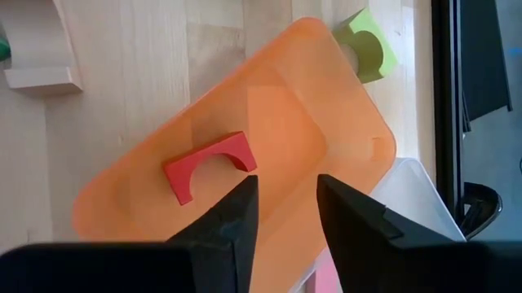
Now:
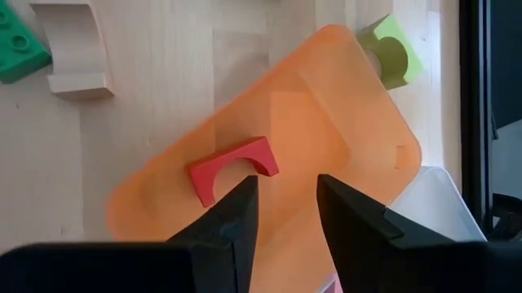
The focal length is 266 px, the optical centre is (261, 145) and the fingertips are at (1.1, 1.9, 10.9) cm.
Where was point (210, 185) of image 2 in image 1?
[187, 182]
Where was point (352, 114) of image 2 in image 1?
[329, 108]
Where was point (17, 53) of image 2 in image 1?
out of view
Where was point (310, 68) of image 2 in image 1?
[285, 61]
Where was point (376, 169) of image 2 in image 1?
[353, 162]
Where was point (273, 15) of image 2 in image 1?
[249, 9]
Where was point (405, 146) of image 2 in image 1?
[381, 138]
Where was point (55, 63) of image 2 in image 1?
[13, 57]
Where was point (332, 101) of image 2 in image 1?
[309, 95]
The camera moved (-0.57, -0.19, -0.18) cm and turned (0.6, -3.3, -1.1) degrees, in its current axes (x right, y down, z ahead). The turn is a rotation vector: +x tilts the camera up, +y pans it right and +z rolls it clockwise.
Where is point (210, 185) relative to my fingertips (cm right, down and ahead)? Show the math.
Same point in image 1: (187, 182)
Lens distortion: small
Corrected for the turn = (187, 182) rotated by (-0.6, 3.3, 1.1) degrees = (202, 183)
Disparity in x = 202 − 210 = -8 px, too small to triangulate
Depth by eye ≈ 18.1 cm
Right of the camera = (x − centre x) × depth / focal length = (210 − 261) × 18.1 / 266 = -3.5 cm
Down from the camera = (y − centre y) × depth / focal length = (185 − 145) × 18.1 / 266 = 2.7 cm
From the fingertips = (right, down, depth) − fingertips = (-3.5, 2.7, 18.1) − (1.1, 1.9, 10.9) = (-4.6, 0.8, 7.2) cm
Between the fingers? no
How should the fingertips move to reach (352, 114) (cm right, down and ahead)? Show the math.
Same point in image 1: (329, 108)
Lens distortion: small
Corrected for the turn = (329, 108) rotated by (-0.6, 3.3, 1.1) degrees = (346, 112)
Disparity in x = 346 − 352 = -6 px, too small to triangulate
Depth by eye ≈ 23.0 cm
Right of the camera = (x − centre x) × depth / focal length = (352 − 261) × 23.0 / 266 = 7.9 cm
Down from the camera = (y − centre y) × depth / focal length = (114 − 145) × 23.0 / 266 = -2.7 cm
From the fingertips = (right, down, depth) − fingertips = (7.9, -2.7, 23.0) − (1.1, 1.9, 10.9) = (6.8, -4.6, 12.1) cm
Between the fingers? no
